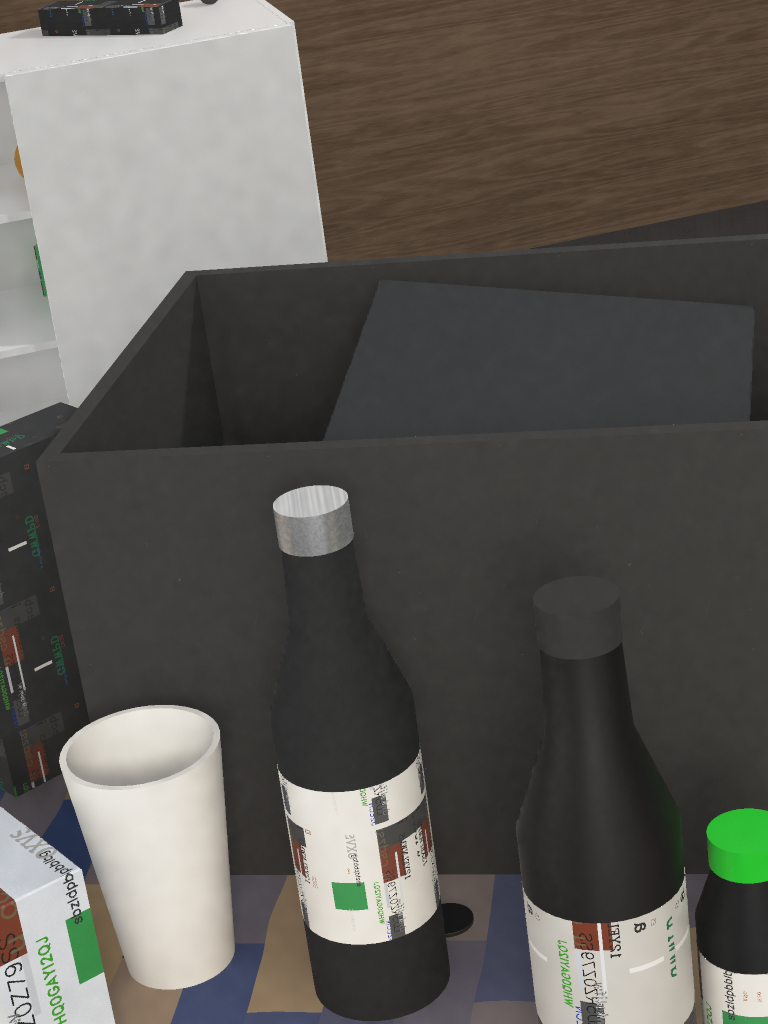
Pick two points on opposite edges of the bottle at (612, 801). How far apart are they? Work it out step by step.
Physical size: about 5.5 cm
Edges: (520, 809), (671, 796)
Size in the image = sqrt((671 - 520)^2 + (809 - 796)^2) = 152 px
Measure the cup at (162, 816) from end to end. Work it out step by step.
Physical size: about 12.5 cm
Edges: (127, 709), (215, 975)
Size in the image = sqrt((215 - 127)^2 + (975 - 709)^2) = 280 px
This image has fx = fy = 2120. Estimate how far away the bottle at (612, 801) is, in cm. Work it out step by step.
Distance from the camera = focal length * physical size / size in the image = 2120 * 5.5 / 152 = 76.7 cm
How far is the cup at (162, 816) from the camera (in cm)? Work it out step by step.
Distance from the camera = focal length * physical size / size in the image = 2120 * 12.5 / 280 = 94.6 cm
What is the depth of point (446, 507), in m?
0.914
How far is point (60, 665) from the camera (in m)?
1.108
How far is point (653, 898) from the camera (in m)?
0.756
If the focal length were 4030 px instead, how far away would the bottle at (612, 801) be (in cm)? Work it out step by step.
Distance from the camera = focal length * physical size / size in the image = 4030 * 5.5 / 152 = 145.8 cm
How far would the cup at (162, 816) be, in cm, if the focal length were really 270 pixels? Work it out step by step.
Distance from the camera = focal length * physical size / size in the image = 270 * 12.5 / 280 = 12.1 cm
